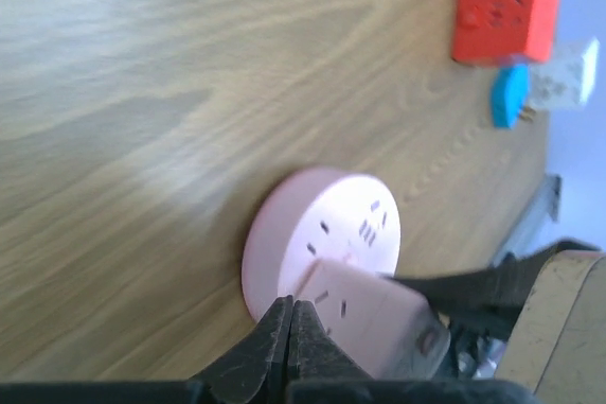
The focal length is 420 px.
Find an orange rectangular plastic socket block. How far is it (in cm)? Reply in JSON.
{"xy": [499, 32], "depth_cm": 31.0}
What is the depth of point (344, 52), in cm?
23.8
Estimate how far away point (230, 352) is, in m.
0.095
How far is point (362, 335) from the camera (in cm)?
17.2
